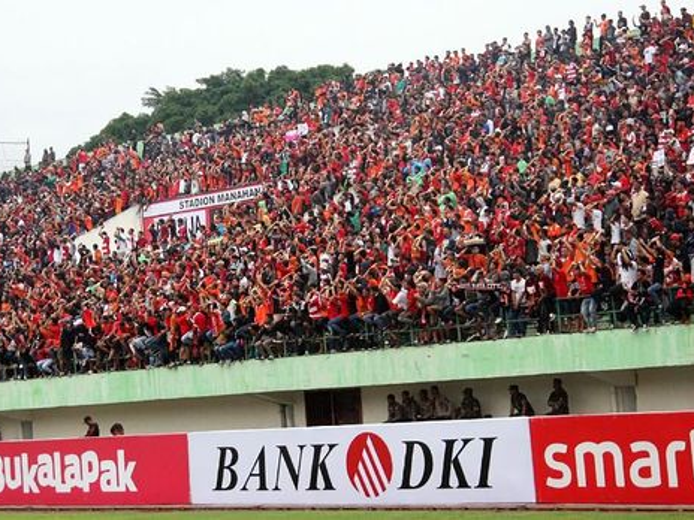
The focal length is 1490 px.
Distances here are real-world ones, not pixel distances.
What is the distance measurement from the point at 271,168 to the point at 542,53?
791 cm

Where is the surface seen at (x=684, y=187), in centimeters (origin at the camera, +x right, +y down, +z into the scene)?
(549, -118, 2429)

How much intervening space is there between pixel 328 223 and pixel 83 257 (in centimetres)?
1059

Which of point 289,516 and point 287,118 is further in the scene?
point 287,118

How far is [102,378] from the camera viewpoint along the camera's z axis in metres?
34.1

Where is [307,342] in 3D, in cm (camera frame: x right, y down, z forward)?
(-78, 164, 2937)

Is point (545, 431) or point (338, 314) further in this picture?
point (338, 314)

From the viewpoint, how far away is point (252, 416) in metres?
32.8

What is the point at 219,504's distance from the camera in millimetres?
24690

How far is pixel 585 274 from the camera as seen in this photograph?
23.8 m

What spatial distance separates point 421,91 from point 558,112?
7529mm

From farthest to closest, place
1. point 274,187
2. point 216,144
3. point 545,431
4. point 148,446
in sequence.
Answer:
1. point 216,144
2. point 274,187
3. point 148,446
4. point 545,431

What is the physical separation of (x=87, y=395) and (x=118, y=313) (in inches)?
107

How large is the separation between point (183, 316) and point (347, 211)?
14.4 feet

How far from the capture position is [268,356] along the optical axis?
30.2m

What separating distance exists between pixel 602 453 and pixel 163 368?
14629mm

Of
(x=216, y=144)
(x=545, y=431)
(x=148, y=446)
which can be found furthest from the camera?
(x=216, y=144)

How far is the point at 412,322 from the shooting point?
27.1 m

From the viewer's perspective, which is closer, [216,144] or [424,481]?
[424,481]

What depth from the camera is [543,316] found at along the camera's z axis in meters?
25.1

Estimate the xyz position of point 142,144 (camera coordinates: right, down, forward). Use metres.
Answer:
(-6.96, -3.95, 50.62)

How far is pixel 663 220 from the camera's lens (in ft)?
78.7

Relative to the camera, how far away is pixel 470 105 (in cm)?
3564
